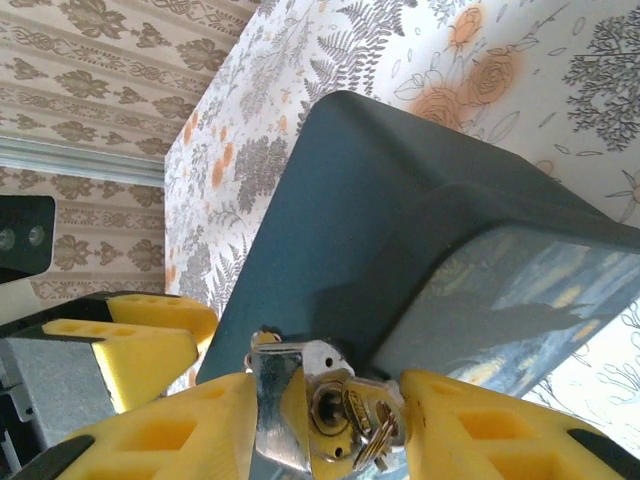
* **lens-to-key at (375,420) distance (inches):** 3.4
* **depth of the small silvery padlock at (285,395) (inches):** 3.8
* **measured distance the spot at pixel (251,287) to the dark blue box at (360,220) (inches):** 2.6
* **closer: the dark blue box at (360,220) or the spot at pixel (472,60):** dark blue box at (360,220)
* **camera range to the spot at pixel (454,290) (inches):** 3.6
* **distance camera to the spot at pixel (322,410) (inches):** 3.6
